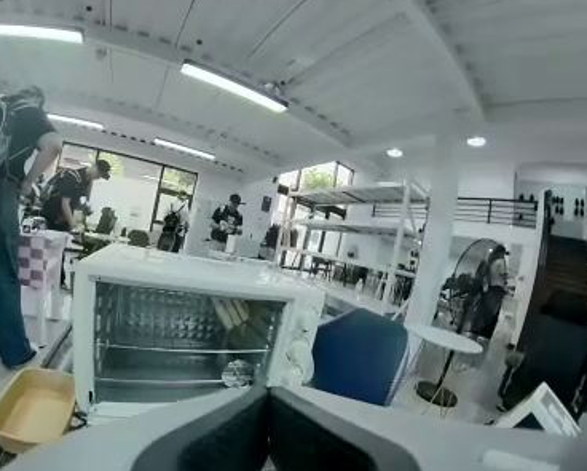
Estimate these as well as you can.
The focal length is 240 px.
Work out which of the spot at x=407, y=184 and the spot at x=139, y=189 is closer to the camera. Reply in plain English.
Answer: It looks like the spot at x=407, y=184 is nearer.
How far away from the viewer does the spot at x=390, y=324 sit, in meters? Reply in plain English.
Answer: It's 0.81 meters away.
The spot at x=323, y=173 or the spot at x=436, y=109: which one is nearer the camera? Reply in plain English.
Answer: The spot at x=436, y=109, it seems.
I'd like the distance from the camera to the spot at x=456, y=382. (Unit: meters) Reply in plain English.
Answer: The camera is 2.05 meters from the spot at x=456, y=382.
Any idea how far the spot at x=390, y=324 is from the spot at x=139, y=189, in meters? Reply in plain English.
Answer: Approximately 5.05 meters.
